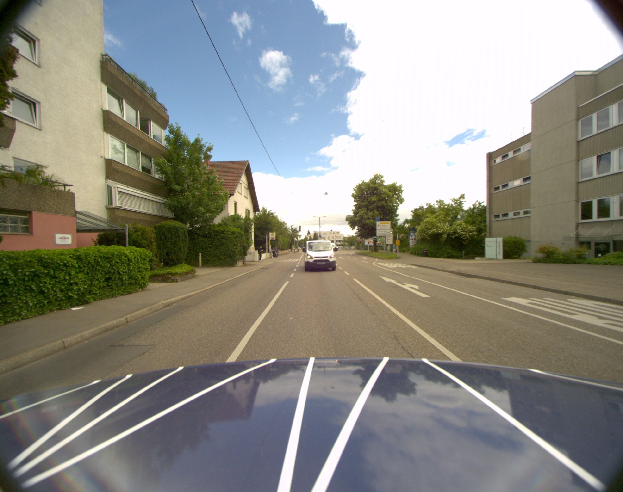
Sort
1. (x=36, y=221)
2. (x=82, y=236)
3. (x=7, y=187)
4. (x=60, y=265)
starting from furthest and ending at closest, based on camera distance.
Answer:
(x=82, y=236) > (x=36, y=221) > (x=60, y=265) > (x=7, y=187)

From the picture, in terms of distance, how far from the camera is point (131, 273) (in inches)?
292

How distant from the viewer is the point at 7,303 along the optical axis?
173 inches

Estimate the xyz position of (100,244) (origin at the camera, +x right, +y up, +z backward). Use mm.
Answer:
(-10248, 172, -10540)

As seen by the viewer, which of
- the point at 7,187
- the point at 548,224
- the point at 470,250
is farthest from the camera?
the point at 470,250

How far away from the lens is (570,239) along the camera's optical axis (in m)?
17.9

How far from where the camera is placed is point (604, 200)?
15842mm

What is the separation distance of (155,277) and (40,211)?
13.6 ft

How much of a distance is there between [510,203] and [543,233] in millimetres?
4906

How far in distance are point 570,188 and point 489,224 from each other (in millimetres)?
8354

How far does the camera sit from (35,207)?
7227 millimetres

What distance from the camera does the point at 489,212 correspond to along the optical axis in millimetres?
25916

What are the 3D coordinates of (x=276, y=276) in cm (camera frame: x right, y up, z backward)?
(-215, -165, -1288)

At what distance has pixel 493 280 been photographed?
416 inches

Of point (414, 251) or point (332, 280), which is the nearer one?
point (332, 280)

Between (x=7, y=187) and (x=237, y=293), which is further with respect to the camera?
(x=237, y=293)

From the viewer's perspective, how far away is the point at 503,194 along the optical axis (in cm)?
2443

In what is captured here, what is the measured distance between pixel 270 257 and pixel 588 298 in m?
26.9

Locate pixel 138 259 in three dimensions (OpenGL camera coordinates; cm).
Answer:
(-611, -39, -765)

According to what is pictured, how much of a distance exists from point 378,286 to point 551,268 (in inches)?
531

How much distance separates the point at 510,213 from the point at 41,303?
110ft

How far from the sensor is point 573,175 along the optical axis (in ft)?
57.8

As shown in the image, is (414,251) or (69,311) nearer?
(69,311)
